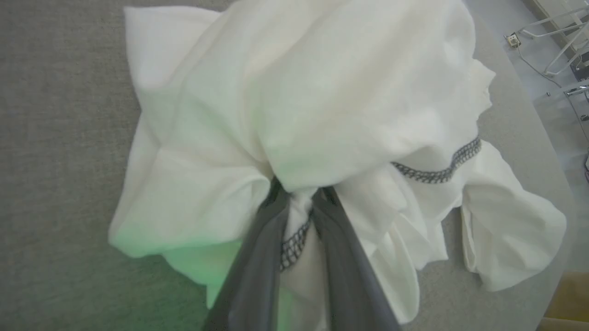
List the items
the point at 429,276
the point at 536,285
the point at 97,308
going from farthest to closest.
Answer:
the point at 536,285 > the point at 429,276 > the point at 97,308

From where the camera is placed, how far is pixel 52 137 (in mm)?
83

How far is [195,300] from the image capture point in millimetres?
88

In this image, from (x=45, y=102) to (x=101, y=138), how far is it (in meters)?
0.026

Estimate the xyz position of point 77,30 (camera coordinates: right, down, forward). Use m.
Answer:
(-0.100, -0.059, 0.098)

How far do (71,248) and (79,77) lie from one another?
70mm

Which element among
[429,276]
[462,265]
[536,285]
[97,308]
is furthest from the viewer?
[536,285]

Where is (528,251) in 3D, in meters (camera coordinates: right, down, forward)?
(0.177, 0.071, 0.159)

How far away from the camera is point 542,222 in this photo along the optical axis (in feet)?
0.496

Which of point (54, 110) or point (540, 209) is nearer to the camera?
point (54, 110)

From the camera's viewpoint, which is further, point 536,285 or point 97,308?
point 536,285

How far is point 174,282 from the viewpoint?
0.087 meters

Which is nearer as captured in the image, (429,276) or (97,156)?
(97,156)

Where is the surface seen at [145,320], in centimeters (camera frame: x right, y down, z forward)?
(-5.5, 6.1, 8.0)

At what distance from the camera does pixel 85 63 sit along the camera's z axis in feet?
0.313

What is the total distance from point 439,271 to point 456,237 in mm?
40

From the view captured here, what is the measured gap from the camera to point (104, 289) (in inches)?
3.06

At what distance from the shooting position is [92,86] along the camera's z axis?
0.094m

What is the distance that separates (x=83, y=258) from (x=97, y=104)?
62mm

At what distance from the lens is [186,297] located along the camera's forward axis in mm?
88

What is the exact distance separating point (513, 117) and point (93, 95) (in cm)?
43.9

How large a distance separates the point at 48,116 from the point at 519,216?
0.284 m

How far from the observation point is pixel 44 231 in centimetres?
7.5
